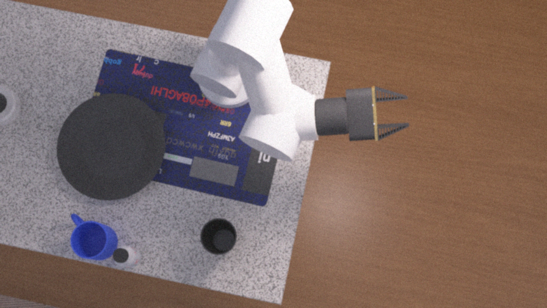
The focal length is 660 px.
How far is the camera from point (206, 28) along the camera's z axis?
244.8 centimetres

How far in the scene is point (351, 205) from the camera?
2.302 metres

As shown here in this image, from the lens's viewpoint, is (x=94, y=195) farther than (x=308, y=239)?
No

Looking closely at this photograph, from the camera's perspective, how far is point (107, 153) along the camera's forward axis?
1.487 metres

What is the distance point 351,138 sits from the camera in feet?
3.952

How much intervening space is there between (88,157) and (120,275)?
35.37 inches

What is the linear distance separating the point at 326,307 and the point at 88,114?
1.126 m

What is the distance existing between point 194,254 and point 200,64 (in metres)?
0.409

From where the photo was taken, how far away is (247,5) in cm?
109.0

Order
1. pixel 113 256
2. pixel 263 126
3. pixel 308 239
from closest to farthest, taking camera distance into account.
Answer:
1. pixel 263 126
2. pixel 113 256
3. pixel 308 239

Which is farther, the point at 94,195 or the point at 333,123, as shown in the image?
the point at 94,195

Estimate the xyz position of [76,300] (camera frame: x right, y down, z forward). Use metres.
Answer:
(-0.671, 0.500, 2.266)

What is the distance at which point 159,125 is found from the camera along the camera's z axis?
4.842 ft

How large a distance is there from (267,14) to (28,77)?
71.0 cm

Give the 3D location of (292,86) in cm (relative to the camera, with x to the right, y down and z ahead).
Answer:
(3.3, -12.0, 118.7)

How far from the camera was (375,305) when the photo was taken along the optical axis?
7.327 ft

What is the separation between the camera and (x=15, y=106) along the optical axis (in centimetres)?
148.9
